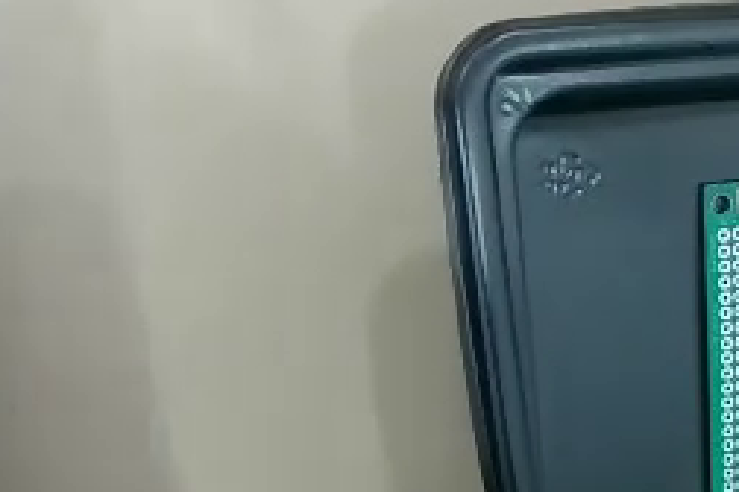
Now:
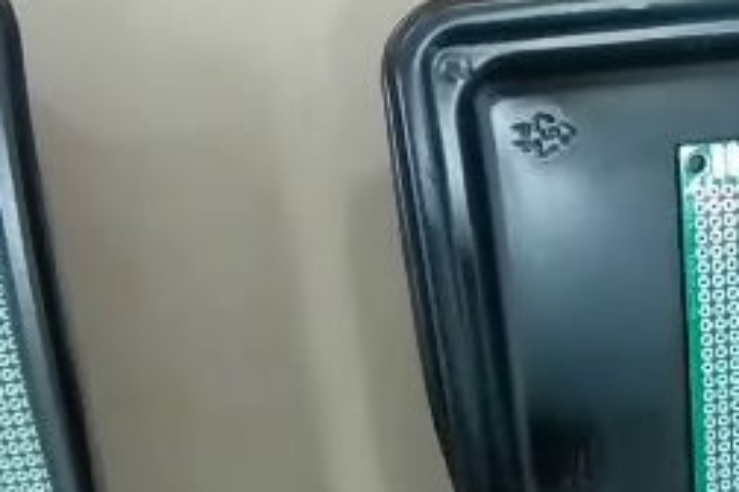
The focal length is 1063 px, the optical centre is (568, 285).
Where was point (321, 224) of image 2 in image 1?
[154, 273]
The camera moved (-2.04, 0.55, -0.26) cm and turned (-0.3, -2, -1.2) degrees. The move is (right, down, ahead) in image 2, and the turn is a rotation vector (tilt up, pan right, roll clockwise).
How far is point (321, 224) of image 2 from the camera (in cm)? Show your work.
Same point in image 1: (154, 273)
Lens distortion: too large to triangulate
Estimated depth ≈ 16.2 cm
